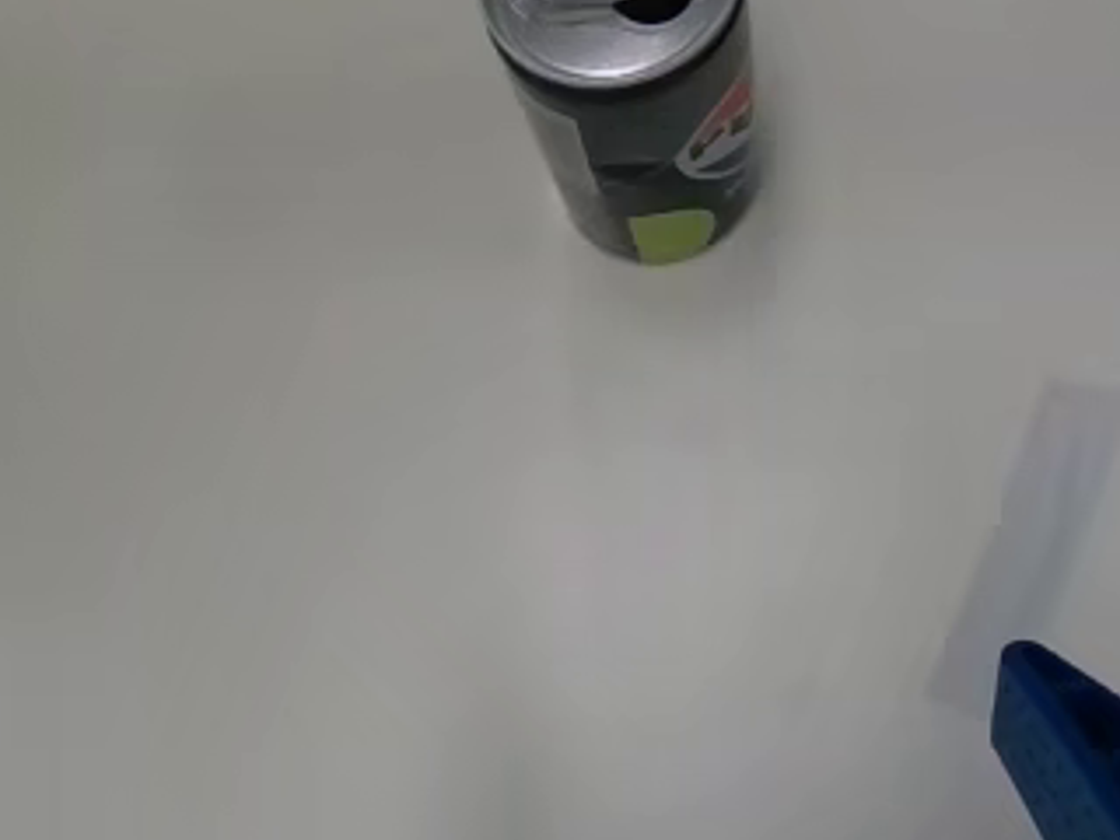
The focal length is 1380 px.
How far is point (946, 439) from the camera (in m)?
0.326
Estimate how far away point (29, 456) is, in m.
0.378
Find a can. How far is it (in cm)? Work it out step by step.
Location: (621, 15)
Edges: (510, 66), (747, 50)
Apparent span = sqrt((747 - 510)^2 + (66 - 50)^2) = 238 px
Physical span ≈ 4.8 cm
Distance from the camera = focal length * physical span / apparent span = 1380 * 4.8 / 238 = 27.8 cm
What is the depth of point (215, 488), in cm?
36.3
